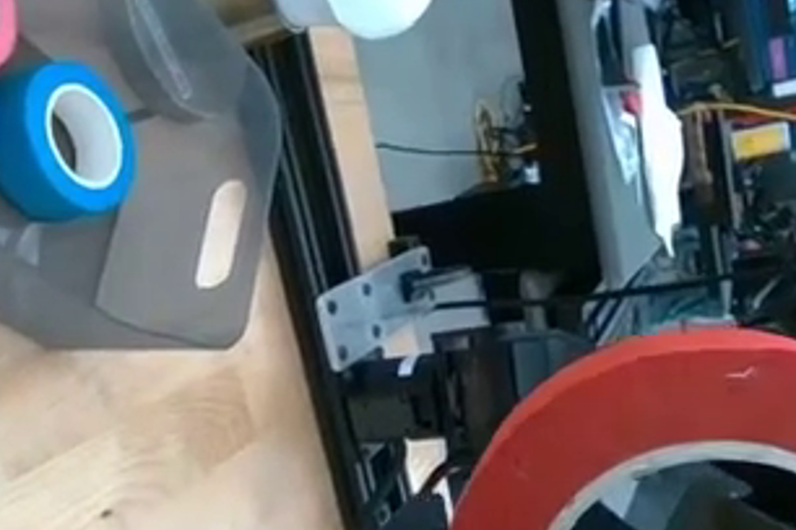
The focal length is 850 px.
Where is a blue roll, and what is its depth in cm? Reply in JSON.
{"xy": [58, 193], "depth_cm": 33.4}
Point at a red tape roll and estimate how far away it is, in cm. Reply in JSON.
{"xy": [734, 391], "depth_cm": 8.5}
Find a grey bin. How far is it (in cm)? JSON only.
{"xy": [100, 274], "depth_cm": 38.1}
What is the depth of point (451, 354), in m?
0.54
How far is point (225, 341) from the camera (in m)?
0.34
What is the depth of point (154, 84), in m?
0.39
